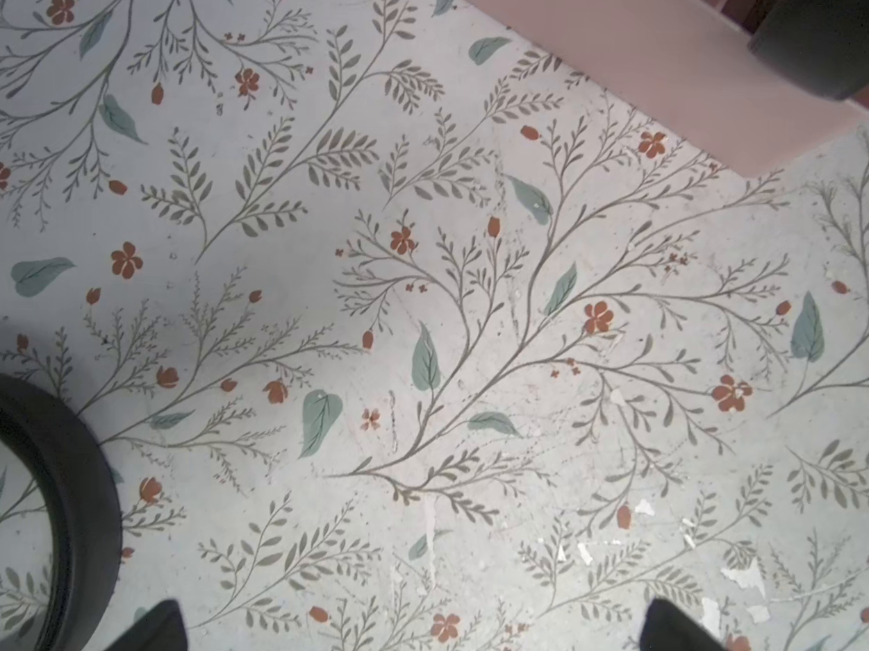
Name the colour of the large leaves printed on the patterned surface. The large printed leaves are a muted blue-green.
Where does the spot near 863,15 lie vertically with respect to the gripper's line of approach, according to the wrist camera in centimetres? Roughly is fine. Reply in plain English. The gripper-frame vertical offset from the gripper line to the spot near 863,15 comes out to 11 centimetres up.
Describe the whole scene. The camera looks down on a pale surface with a floral pattern of branches, leaves and small flowers, which is scuffed and worn in places. Part of a black, ring-shaped object is at the left edge, and a pink object with a dark item over it is in the top right corner. Two dark, blurry tips show at the bottom edge.
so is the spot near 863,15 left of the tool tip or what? Nope.
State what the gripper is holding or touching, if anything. The gripper does not appear to be holding anything.
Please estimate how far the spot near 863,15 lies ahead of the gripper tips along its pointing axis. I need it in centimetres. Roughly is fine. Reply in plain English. Looking down the gripper's axis, the fingertips are behind the spot near 863,15 by 10 centimetres.
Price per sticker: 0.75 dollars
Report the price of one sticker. One sticker costs 0.75 dollars.
